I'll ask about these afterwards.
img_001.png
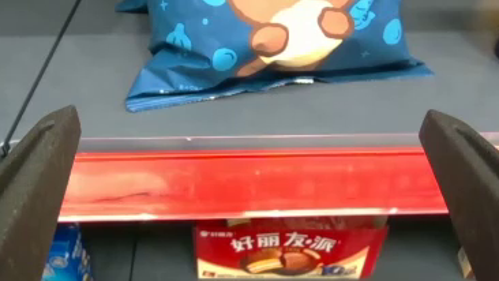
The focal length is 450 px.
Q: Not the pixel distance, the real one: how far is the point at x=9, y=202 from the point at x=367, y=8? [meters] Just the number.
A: 0.235
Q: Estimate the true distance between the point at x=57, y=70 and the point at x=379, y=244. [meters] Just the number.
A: 0.470
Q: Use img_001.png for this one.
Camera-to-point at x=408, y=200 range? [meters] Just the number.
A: 0.278
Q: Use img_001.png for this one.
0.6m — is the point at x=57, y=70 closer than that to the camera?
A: yes
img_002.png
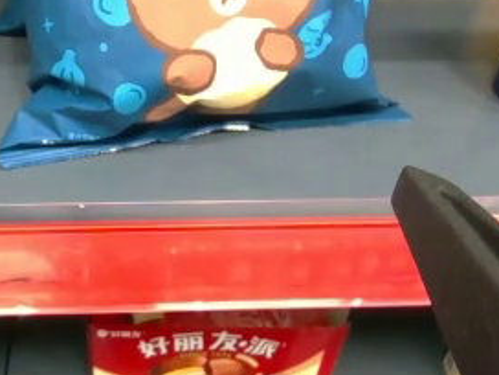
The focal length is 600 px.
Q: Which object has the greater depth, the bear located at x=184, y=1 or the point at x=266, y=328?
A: point at x=266, y=328
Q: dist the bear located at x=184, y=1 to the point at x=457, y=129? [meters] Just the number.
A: 0.162
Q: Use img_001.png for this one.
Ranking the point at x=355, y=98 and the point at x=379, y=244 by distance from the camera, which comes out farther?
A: point at x=379, y=244
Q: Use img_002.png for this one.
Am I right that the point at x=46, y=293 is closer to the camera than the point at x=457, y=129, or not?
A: yes
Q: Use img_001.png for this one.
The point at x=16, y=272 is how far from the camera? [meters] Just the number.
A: 0.082
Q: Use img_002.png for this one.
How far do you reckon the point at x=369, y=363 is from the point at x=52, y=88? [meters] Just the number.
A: 0.528
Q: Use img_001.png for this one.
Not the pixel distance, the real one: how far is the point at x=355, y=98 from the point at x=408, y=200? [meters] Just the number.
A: 0.071
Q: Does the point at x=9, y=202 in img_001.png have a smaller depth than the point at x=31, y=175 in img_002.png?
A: yes
